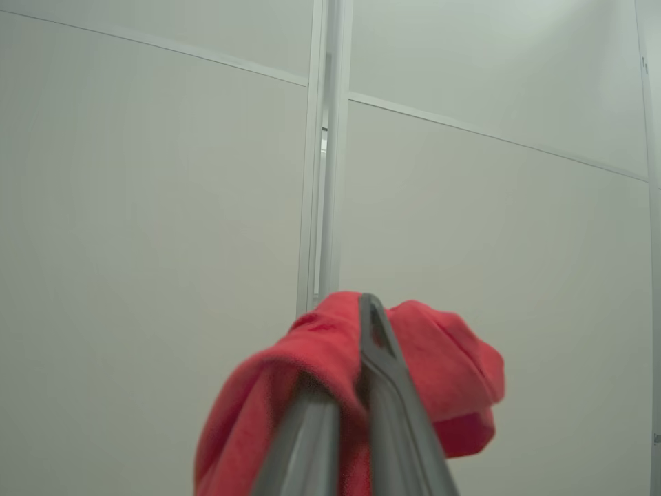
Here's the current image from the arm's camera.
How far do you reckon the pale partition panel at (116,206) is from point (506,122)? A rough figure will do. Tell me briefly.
78 cm or so.

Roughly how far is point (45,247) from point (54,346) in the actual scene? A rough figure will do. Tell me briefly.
~13 cm

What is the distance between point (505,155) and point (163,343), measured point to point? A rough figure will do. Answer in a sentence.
The distance is about 77 cm.

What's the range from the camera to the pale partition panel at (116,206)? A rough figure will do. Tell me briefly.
Approximately 49 cm.

